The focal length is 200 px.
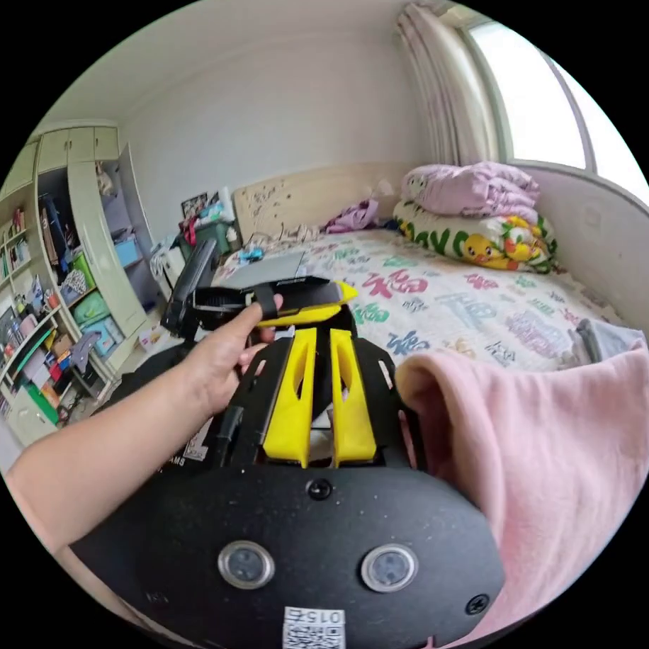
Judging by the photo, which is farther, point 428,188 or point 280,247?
point 280,247

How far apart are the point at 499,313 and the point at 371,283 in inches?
17.07

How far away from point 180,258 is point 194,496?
240.9 centimetres

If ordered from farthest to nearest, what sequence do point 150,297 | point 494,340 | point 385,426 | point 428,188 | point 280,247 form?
point 150,297 > point 280,247 > point 428,188 > point 494,340 > point 385,426

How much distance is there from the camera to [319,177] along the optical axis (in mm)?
1748

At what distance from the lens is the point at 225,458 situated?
0.172 ft

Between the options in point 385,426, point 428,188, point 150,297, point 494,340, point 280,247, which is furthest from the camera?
point 150,297

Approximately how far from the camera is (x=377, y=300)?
1.948 feet

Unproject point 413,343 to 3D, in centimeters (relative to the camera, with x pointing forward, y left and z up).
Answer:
(40.4, -19.2, -3.8)

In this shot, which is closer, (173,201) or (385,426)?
(385,426)

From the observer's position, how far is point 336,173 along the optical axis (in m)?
1.730

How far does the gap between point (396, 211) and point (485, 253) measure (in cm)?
96.9

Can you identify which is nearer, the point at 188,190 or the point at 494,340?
the point at 494,340

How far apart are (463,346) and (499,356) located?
90 mm

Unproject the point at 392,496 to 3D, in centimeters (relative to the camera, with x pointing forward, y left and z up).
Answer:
(3.9, -1.8, -4.5)

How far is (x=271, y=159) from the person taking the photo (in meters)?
1.653

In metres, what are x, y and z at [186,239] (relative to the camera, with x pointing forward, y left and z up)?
(1.692, 1.431, 0.907)

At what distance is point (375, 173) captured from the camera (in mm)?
1724

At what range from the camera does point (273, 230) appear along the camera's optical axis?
1867 mm

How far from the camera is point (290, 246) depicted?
1.590 metres

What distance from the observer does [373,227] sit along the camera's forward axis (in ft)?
5.563

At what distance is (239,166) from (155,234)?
4.498 ft

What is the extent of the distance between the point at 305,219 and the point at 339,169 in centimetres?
65.0
